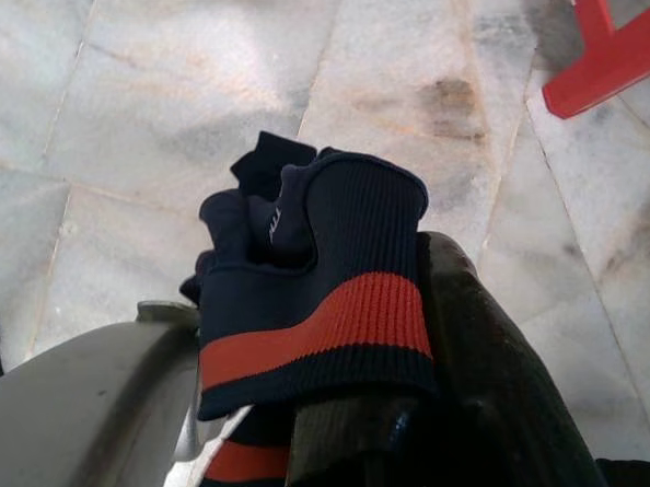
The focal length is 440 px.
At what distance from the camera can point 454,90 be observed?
637mm

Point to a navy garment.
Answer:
(316, 283)

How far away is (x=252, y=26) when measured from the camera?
1.966 ft

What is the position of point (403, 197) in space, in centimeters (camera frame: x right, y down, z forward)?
(1.5, -0.9, 8.1)

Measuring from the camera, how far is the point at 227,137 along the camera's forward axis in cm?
60.2

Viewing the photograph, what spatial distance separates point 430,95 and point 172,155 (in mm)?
373

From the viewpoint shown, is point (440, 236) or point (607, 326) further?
point (607, 326)

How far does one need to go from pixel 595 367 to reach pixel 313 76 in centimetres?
61.8

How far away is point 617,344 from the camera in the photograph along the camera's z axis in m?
0.69

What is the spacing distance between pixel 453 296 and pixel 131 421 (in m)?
0.15

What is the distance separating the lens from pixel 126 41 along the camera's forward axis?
0.58 meters

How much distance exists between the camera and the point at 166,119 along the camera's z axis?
1.947 ft

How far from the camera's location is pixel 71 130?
1.912ft

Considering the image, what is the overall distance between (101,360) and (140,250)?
42.1cm

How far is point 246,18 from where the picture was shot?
59.8 centimetres

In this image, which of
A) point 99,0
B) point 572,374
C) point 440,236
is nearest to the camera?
point 440,236

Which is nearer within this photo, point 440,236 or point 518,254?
point 440,236

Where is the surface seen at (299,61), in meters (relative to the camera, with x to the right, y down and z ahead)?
(-0.035, -0.252, 0.608)
